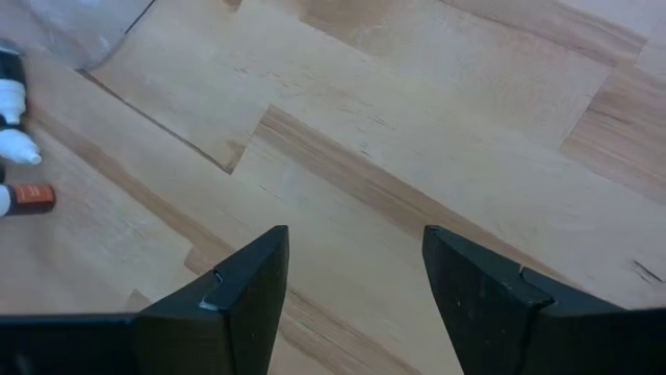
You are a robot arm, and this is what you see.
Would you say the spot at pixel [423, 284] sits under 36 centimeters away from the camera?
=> yes
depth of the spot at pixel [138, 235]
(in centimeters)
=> 19.5 centimeters
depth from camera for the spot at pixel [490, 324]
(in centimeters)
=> 7.1 centimeters
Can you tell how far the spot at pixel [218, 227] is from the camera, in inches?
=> 7.2 inches
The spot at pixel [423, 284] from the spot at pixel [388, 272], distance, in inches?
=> 0.7 inches
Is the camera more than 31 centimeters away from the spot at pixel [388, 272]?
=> no
